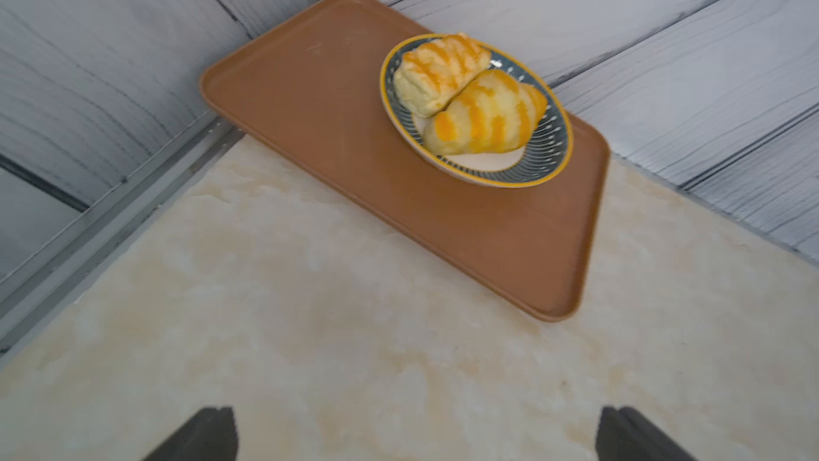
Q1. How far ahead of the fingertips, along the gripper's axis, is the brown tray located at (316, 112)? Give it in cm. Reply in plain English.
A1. The fingertips would draw level with the brown tray located at (316, 112) after a forward move of 29.4 centimetres.

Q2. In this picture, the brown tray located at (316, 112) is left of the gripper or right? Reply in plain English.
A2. For alignment with the brown tray located at (316, 112), the direction of travel is left.

